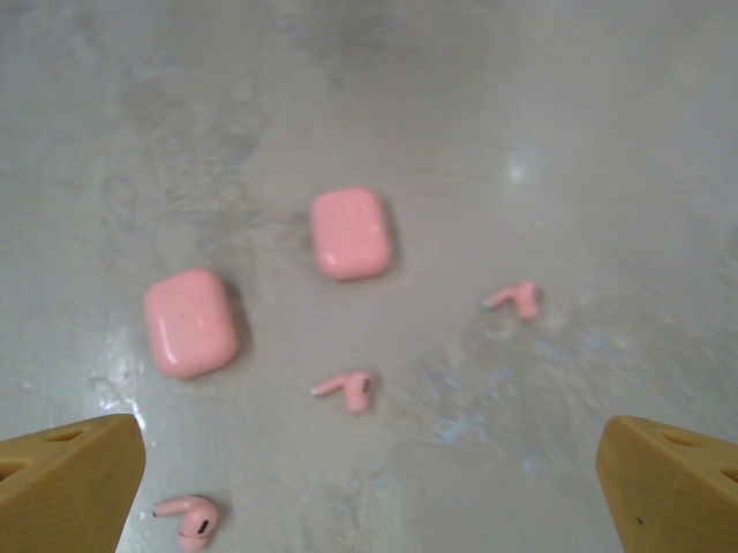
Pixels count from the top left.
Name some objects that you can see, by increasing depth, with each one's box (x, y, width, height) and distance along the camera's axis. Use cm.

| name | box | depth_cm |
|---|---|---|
| pink wireless earbud | [153, 495, 65, 58] | 21.4 |
| pink wireless earbud | [311, 371, 63, 43] | 24.0 |
| pink earbud case | [144, 270, 94, 109] | 24.5 |
| pink wireless earbud | [483, 281, 58, 39] | 26.7 |
| pink earbud case | [311, 188, 81, 92] | 27.1 |

